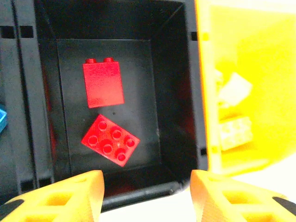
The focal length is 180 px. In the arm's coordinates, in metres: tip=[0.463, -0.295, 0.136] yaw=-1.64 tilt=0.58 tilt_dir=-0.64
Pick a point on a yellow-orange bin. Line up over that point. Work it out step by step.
Yellow-orange bin: pixel (259, 55)
Going straight down, the gripper lands at: (115, 149)
Gap right in the image ≈ 0.166 m
Gap up in the image ≈ 0.103 m
Image right, in the arm's axes = (cos(yaw), sin(yaw)) = (cos(-1.64), sin(-1.64)) = (-0.069, -0.998)
Image up, in the arm's axes = (-sin(yaw), cos(yaw)) = (0.998, -0.069)
Move = gap right · image right + gap up · image up = 0.166 · (-0.069, -0.998) + 0.103 · (0.998, -0.069) = (0.091, -0.173) m
Goal = tip + move = (0.463, -0.295) + (0.091, -0.173) = (0.554, -0.468) m
Distance to move = √(0.091² + (-0.173)²) = 0.195 m
Lined up before moving (within 0.02 m)? 0.195 ≥ 0.02, so no
